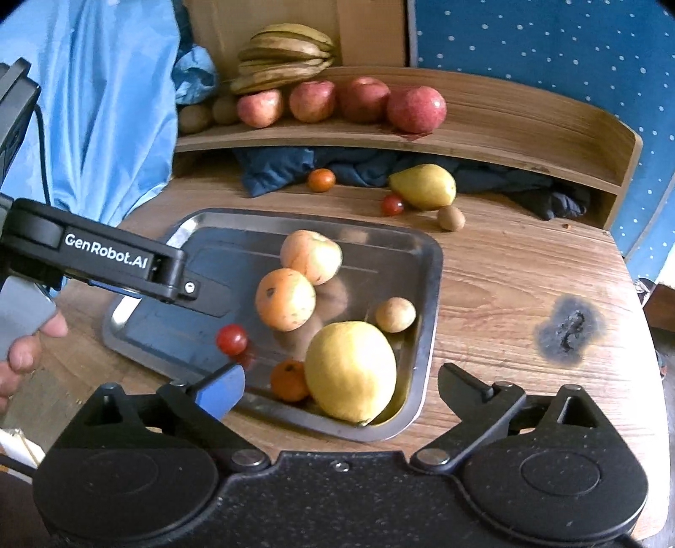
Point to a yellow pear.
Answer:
(350,371)

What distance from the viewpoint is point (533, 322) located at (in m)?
0.231

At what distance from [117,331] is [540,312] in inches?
15.66

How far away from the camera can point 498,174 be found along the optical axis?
0.331 meters

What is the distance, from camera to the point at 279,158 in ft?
1.235

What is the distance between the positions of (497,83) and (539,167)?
13.7cm

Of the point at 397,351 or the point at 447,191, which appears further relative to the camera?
the point at 447,191

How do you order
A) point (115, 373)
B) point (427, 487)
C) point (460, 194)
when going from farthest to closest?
point (460, 194) → point (115, 373) → point (427, 487)

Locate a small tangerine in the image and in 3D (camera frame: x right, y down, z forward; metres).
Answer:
(289, 380), at (-0.034, 0.058, 0.197)

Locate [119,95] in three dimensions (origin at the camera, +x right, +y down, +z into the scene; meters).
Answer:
(-0.330, -0.291, 0.311)

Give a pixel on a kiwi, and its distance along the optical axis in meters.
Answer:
[395,314], 0.227 meters

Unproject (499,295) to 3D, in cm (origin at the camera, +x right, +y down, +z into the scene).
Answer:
(13.9, 0.5, 25.3)

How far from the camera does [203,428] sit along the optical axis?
0.064 metres

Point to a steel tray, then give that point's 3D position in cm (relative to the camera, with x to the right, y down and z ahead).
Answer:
[430,295], at (7.1, 0.4, 24.6)

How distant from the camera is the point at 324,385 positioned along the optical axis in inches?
6.98

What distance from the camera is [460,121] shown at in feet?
1.177

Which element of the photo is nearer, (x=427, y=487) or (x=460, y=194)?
(x=427, y=487)

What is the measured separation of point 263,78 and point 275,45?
0.051 meters

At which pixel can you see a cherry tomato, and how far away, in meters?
(231, 339), 0.226 meters

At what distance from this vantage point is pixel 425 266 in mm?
272

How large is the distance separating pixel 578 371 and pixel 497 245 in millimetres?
152

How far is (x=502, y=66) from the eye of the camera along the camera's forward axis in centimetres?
29.7
